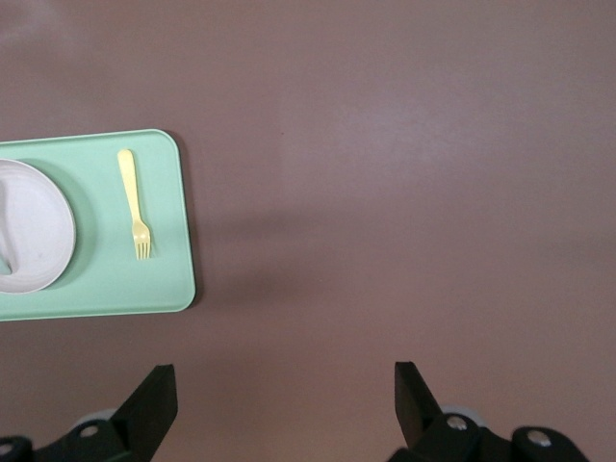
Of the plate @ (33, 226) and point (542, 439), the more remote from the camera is the plate @ (33, 226).
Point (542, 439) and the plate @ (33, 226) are 65.6cm apart.
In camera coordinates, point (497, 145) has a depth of 49.8cm.
